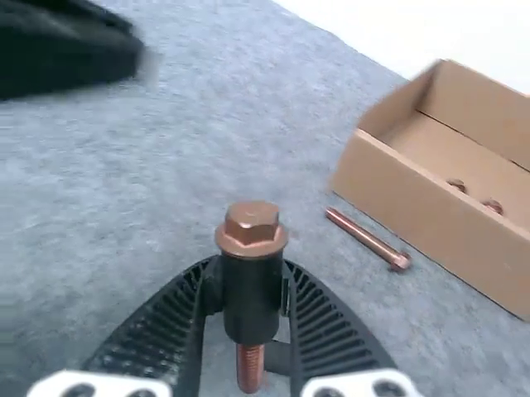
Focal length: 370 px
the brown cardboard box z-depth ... 38.2 centimetres
